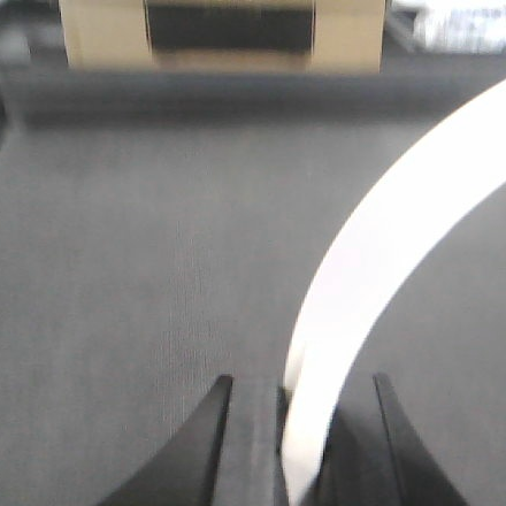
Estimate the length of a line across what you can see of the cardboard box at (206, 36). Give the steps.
Real size ~ 44.7 cm
Edge pixels: (64, 36), (381, 36)
Size in pixels = 381 - 64 = 317 px
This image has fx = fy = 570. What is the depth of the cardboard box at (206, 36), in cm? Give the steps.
Depth = focal length * real size / size in pixels = 570 * 44.7 / 317 = 80.4 cm
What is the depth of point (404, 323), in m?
0.50
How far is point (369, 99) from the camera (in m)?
0.87
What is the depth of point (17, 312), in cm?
49.2
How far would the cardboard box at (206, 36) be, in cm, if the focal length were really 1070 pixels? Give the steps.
Depth = focal length * real size / size in pixels = 1070 * 44.7 / 317 = 150.9 cm
